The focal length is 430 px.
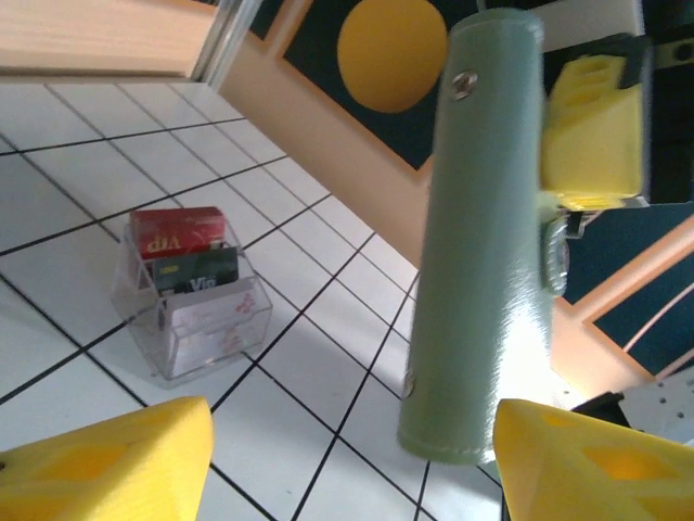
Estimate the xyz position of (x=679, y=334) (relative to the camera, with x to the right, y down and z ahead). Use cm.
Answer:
(53.9, 11.6, 68.4)

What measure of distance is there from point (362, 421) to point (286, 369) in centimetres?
9.2

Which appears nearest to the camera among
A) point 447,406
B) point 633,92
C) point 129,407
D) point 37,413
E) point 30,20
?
point 447,406

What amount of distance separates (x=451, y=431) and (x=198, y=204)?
46.6cm

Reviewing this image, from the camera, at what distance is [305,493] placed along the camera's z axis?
1.110 ft

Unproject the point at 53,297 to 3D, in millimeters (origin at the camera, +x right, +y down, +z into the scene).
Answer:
(-224, 27, 326)

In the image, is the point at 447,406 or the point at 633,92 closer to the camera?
the point at 447,406

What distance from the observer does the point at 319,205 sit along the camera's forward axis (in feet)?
2.24

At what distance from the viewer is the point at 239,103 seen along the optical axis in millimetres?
796

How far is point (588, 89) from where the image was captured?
0.450 ft

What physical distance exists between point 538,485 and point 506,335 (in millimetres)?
38

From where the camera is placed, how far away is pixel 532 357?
0.374ft

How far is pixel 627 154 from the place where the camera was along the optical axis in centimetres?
12.9

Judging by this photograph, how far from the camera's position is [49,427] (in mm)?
268

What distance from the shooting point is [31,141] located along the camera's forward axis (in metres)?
0.42

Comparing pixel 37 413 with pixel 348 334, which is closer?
pixel 37 413

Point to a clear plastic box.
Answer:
[195, 315]

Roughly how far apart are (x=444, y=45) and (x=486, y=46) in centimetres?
62.8
